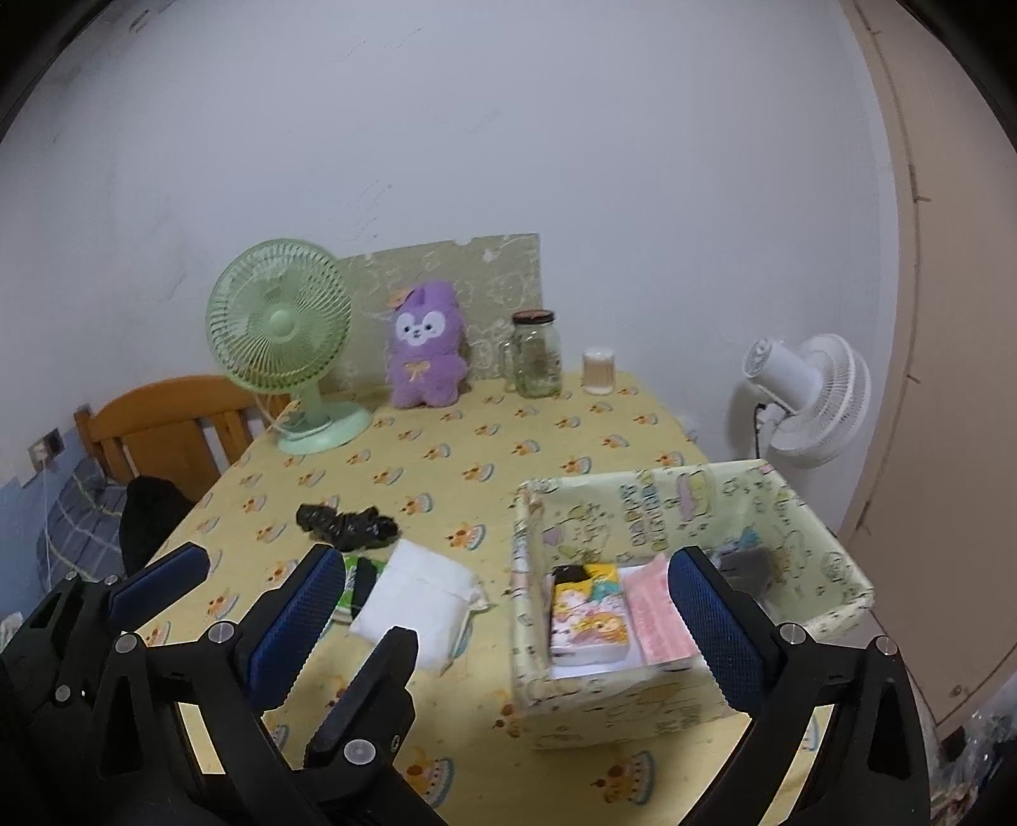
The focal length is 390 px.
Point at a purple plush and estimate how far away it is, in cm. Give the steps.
Location: (424, 347)
Endpoints: (388, 348), (463, 341)
Size in the image = sqrt((463 - 388)^2 + (348 - 341)^2) = 75 px
Actual size: about 13.5 cm
Depth = focal length * actual size / size in the image = 390 * 13.5 / 75 = 70.2 cm
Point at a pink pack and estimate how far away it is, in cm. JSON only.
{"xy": [655, 617], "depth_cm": 23.4}
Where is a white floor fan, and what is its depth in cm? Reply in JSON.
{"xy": [808, 398], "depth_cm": 59.3}
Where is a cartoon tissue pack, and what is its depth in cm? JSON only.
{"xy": [588, 620], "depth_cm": 23.2}
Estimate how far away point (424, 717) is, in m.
0.206
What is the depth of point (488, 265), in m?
0.681
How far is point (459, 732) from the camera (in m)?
0.195
